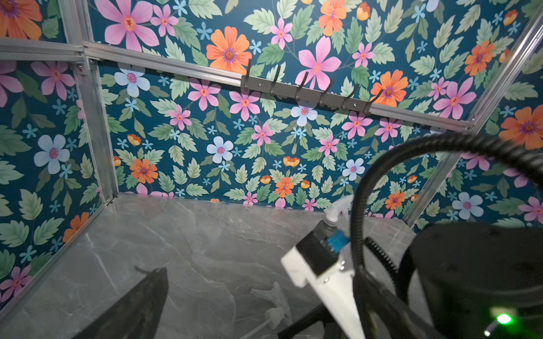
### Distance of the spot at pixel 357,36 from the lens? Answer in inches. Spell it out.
twenty inches

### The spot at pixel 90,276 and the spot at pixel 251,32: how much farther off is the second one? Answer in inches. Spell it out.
four inches

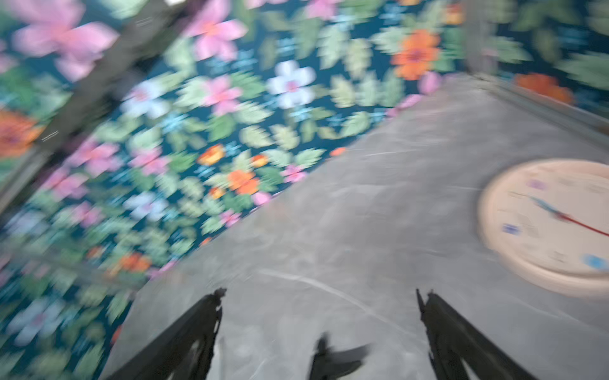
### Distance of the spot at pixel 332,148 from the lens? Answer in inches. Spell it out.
twenty-one inches

